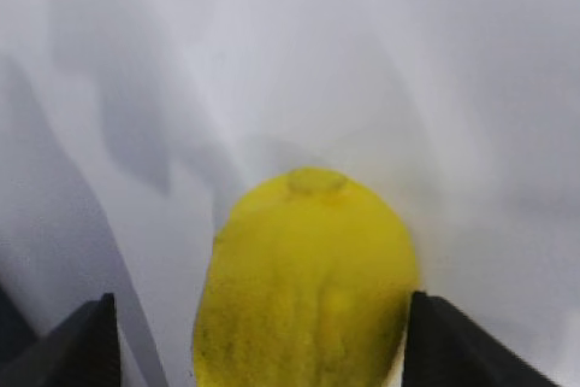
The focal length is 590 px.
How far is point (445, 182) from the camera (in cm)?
12.6
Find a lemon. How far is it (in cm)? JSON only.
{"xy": [303, 322], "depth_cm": 10.7}
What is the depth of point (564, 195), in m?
0.113
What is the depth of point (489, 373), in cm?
8.7
